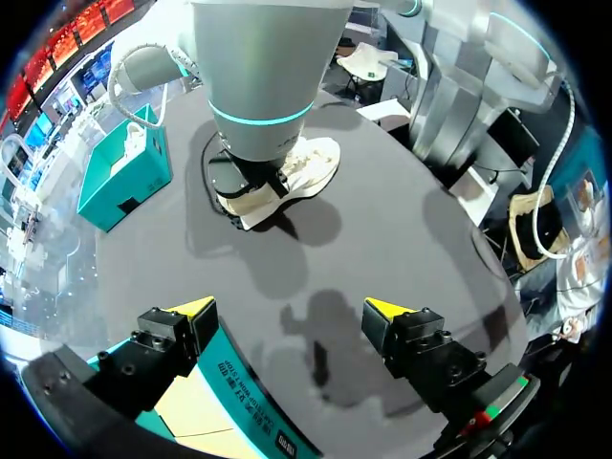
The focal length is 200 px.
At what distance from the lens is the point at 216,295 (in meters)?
0.35

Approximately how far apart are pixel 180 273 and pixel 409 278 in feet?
1.54

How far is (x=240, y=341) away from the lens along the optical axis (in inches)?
12.35

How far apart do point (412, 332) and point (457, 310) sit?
40.1 centimetres

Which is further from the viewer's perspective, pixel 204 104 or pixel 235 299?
pixel 204 104

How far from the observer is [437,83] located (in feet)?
1.46

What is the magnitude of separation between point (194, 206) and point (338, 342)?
42.7 centimetres

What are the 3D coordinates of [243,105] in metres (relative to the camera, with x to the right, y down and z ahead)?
(-0.039, -0.086, 0.119)

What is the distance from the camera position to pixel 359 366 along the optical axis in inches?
11.25

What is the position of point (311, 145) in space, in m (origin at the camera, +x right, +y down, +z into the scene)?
(0.023, -0.167, 0.384)

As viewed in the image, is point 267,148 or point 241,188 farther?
point 241,188

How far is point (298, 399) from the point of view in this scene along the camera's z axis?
0.26 metres

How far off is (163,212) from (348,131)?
0.55 metres

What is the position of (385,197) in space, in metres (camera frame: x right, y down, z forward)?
(0.194, -0.071, 0.424)

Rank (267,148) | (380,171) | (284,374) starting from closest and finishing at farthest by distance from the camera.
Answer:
(267,148)
(284,374)
(380,171)

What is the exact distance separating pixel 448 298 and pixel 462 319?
2.61 inches

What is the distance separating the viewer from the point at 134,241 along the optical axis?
0.41 meters

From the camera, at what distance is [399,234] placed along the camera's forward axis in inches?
15.17

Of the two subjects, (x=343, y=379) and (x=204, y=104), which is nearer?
(x=343, y=379)

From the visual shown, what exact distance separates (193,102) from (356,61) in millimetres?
1805

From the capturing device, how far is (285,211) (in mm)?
419

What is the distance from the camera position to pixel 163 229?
0.42 metres

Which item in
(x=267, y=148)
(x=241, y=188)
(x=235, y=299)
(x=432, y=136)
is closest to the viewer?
(x=267, y=148)
